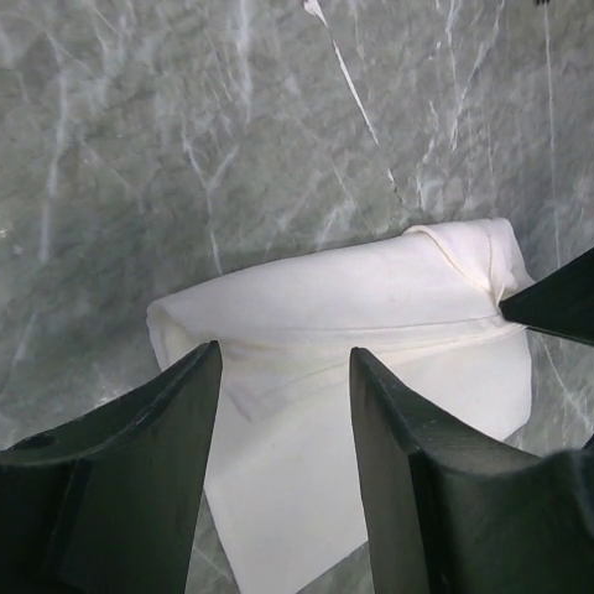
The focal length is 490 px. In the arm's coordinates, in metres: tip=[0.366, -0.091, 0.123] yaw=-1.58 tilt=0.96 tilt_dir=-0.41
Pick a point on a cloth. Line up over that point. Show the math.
Cloth: pixel (416, 296)
Where the gripper would land: (190, 330)
Error right in the picture ≈ 0.141 m
Error up in the picture ≈ 0.017 m
Picture right, in the arm's axes = (cos(yaw), sin(yaw)) = (cos(-1.58), sin(-1.58)) = (-0.009, -1.000)
Picture up, in the arm's axes = (-sin(yaw), cos(yaw)) = (1.000, -0.009)
Move = error right × picture right + error up × picture up = 0.141 × (-0.009, -1.000) + 0.017 × (1.000, -0.009) = (0.016, -0.141) m
Goal = tip + move = (0.366, -0.091) + (0.016, -0.141) = (0.382, -0.232) m
Distance to move = √(0.016² + (-0.141)²) = 0.142 m
Lined up already (within 0.02 m)? 0.142 ≥ 0.02, so no
